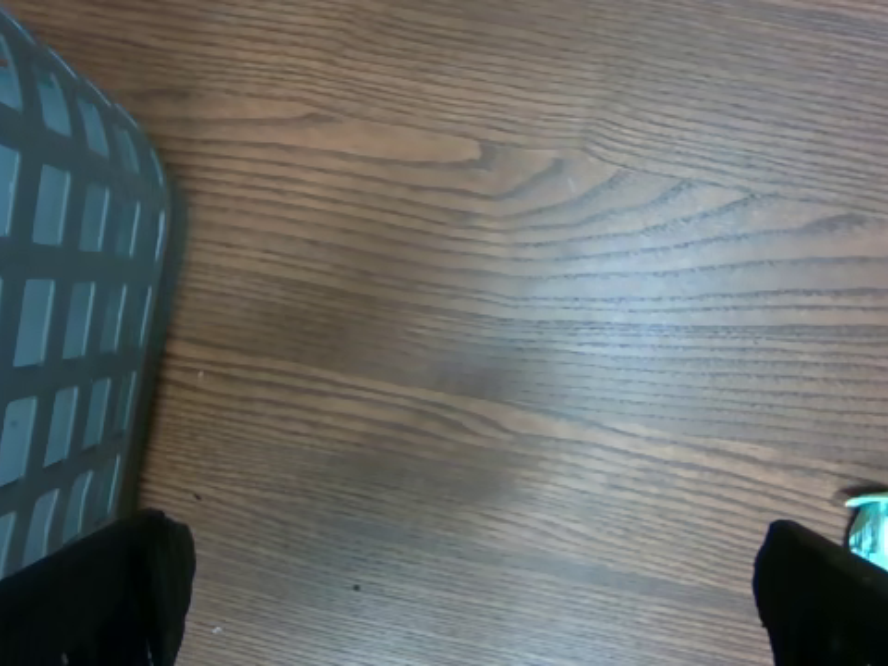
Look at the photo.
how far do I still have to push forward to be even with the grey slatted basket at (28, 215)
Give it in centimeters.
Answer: roughly 9.2cm
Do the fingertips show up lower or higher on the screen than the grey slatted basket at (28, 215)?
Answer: lower
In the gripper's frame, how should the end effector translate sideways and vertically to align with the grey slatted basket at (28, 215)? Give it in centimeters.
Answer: left: 12.1cm; up: 2.9cm
